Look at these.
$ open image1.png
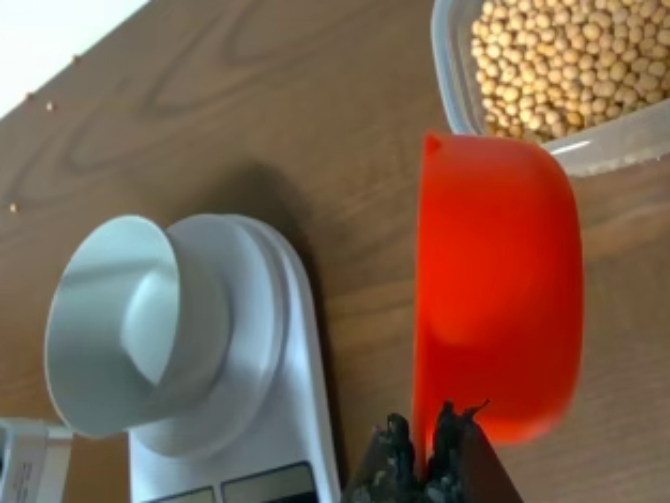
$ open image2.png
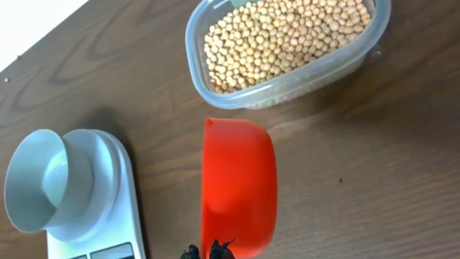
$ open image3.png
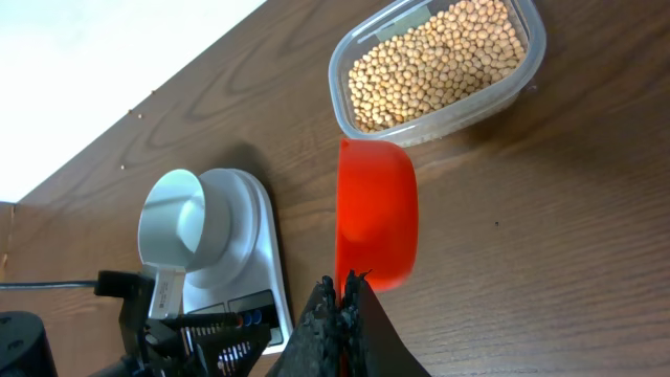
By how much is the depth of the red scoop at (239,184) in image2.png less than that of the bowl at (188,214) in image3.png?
30.3 cm
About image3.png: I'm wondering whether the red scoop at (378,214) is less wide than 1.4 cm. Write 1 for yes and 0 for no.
0
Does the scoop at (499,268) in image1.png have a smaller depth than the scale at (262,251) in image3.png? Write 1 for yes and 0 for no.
1
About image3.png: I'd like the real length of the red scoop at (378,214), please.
approx. 5.3 cm
